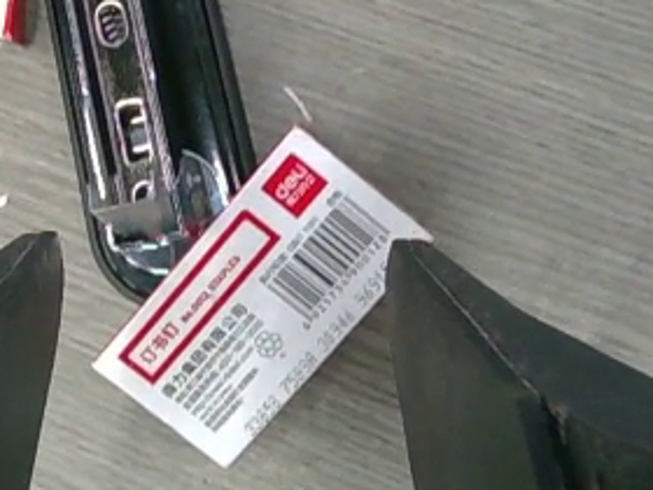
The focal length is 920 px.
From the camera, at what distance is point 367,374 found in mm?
214

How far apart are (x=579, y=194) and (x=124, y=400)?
115 mm

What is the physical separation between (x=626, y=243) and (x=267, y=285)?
0.08m

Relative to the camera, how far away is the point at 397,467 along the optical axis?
0.21 metres

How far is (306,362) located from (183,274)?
32mm

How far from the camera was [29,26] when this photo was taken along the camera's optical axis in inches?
8.51

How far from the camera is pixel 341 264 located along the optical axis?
192 millimetres

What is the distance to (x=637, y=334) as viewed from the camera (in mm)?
209

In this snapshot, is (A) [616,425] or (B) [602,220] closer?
(A) [616,425]

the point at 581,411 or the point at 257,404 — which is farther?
the point at 257,404

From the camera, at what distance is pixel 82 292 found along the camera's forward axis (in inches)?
8.62

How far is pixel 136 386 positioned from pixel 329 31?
91mm

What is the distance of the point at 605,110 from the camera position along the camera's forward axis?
0.21 meters

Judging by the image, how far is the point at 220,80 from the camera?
20.5 cm

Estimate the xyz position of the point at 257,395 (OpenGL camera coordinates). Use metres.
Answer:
(-0.015, -0.032, -0.199)

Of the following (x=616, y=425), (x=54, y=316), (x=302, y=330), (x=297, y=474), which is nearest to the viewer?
(x=616, y=425)

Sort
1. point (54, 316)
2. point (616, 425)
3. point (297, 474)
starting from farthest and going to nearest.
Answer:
point (297, 474) > point (54, 316) > point (616, 425)

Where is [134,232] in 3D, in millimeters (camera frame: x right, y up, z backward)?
(-41, 3, -192)

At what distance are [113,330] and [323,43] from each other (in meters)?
0.08

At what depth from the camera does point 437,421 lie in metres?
0.12

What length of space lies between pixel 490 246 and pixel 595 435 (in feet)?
0.45

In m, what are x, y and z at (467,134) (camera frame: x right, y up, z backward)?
(0.031, 0.025, -0.209)

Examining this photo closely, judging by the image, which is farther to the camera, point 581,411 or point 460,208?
point 460,208
